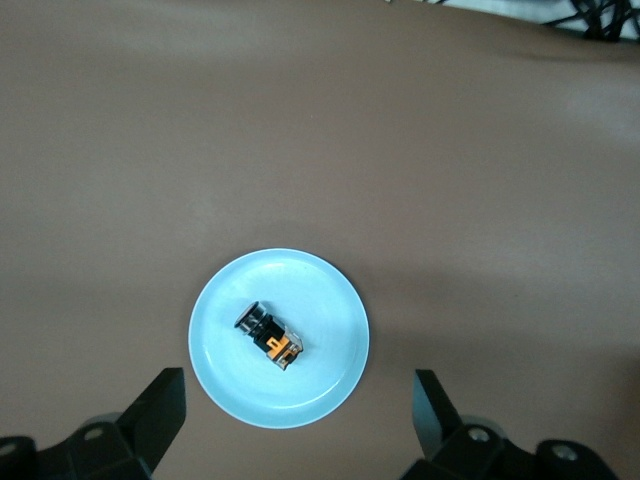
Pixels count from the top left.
> Camera distance of the switch at 267,336?
Around 37.9 centimetres
> Tell me the distance from the camera to the plate at 309,384.
Around 41.1 centimetres
> Estimate the true distance between the switch at 267,336 and the spot at pixel 519,231.
Around 29.0 centimetres
> What's the camera depth reading for the spot at pixel 519,231?
Around 41.9 centimetres
> Checking: how far is the spot at pixel 601,392 from my camera right now?
Around 41.7 centimetres
> What is the distance between the spot at pixel 89,126 and the plate at 309,384, measured point to point?
Around 36.7 centimetres
> Range to the spot at pixel 89,126?
Around 41.9 centimetres
